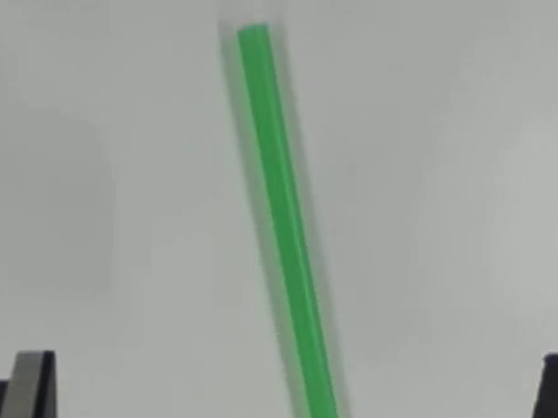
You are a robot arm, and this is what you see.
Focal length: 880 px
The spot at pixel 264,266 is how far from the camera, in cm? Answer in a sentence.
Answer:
The spot at pixel 264,266 sits 24.0 cm from the camera.
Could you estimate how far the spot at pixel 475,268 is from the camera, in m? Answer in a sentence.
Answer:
The estimated depth of the spot at pixel 475,268 from the camera is 0.257 m.
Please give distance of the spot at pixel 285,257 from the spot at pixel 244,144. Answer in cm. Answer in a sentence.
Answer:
The distance separating the spot at pixel 285,257 and the spot at pixel 244,144 is roughly 3.3 cm.
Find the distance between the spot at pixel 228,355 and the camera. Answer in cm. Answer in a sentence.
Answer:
The camera is separated from the spot at pixel 228,355 by 24.2 cm.
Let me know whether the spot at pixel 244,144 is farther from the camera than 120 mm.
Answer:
yes
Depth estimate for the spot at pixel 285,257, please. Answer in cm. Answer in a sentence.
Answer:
Looking through the camera, the spot at pixel 285,257 is about 24.1 cm away.
